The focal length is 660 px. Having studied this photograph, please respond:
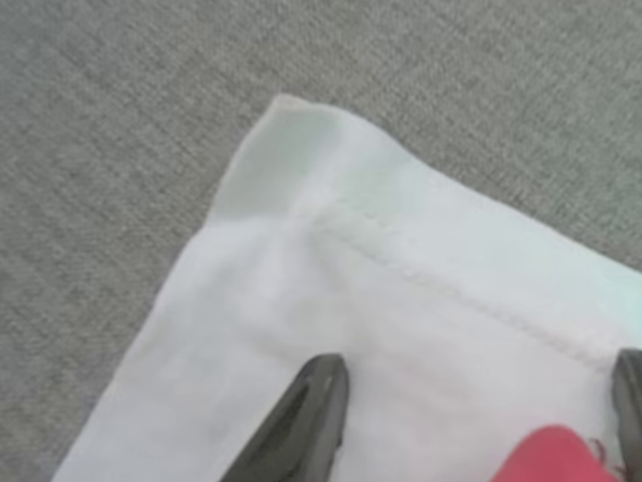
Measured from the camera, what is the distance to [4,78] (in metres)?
0.120

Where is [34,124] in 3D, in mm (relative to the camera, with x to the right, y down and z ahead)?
(-44, -18, 117)

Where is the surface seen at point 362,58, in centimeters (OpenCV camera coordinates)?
(0.7, -3.0, 11.5)

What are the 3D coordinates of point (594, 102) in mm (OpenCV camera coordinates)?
(46, -24, 108)

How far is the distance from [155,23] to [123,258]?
0.040 meters

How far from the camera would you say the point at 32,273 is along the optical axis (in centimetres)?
10.9

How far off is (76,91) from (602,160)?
86mm

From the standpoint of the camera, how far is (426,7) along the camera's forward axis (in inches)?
4.60

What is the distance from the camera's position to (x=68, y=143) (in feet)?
0.378

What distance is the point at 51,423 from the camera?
0.102 meters

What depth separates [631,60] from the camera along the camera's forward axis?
0.360 feet

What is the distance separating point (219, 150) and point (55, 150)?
0.99 inches

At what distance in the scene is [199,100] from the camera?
115mm

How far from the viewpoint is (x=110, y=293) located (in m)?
0.107

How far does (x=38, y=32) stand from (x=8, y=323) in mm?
48

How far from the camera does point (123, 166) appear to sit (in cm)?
11.3

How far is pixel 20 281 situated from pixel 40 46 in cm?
3.9
